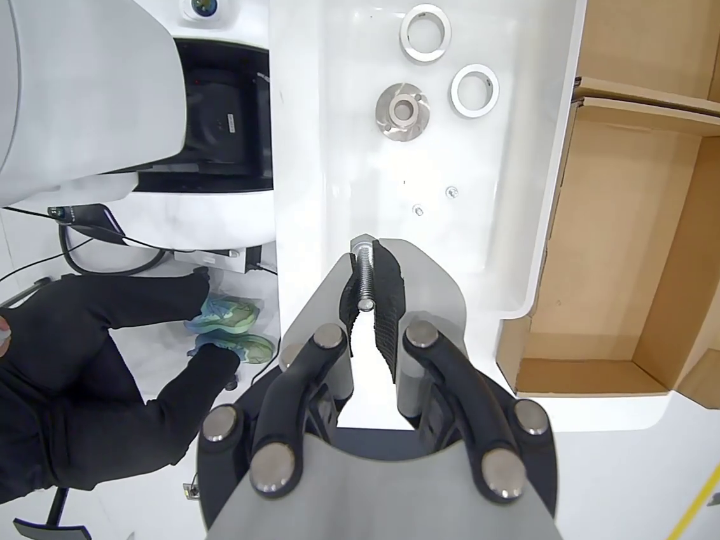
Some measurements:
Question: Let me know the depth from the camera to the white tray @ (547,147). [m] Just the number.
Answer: 0.250

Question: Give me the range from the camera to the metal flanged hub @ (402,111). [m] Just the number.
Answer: 0.305

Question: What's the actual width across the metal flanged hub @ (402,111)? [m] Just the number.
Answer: 0.057

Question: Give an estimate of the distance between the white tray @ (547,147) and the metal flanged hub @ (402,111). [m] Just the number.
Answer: 0.143

